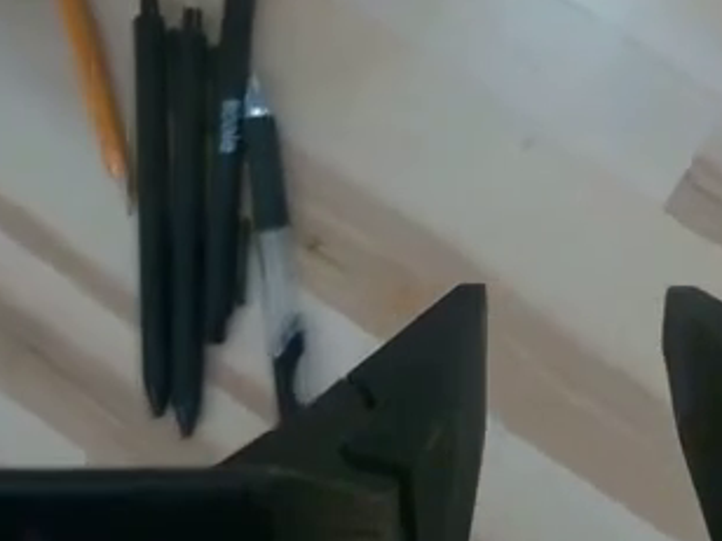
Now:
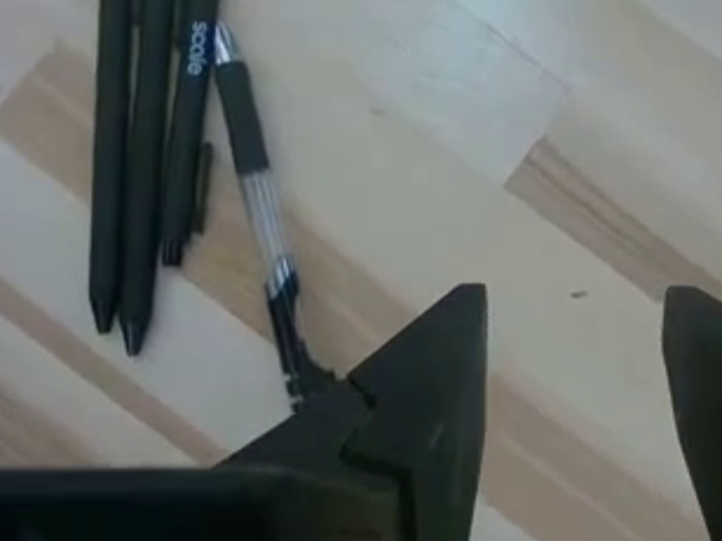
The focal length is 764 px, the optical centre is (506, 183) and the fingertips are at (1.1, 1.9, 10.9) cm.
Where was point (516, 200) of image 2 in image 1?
[675, 221]
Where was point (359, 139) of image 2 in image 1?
[511, 171]
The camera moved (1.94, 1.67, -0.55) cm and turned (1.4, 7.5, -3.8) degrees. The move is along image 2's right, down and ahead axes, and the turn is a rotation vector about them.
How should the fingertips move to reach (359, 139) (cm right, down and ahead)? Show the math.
Same point in image 1: (511, 171)
Lens distortion: small
With the camera's turn undone = (511, 171) rotated by (-1.4, -7.5, 3.8) degrees = (411, 187)
Parallax in x = 411 - 359 = 52 px
Pixels from centre = 411 - 506 = -95 px
Depth = (focal length * move right - pixels from centre * move ahead) / parallax = (764 * 1.94 - (-95) * (-0.55)) / 52 = (1482.16 - 52.25) / 52 = 1429.91 / 52 = 27.5 cm
Right of the camera = (x - centre x) * depth / focal length = (359 - 506) * 27.5 / 764 = -5.3 cm
Down from the camera = (y - centre y) * depth / focal length = (139 - 183) * 27.5 / 764 = -1.6 cm
Offset = (right, down, depth) - fingertips = (-5.3, -1.6, 27.5) - (1.1, 1.9, 10.9) = (-6.4, -3.5, 16.6) cm
Between the fingers? no
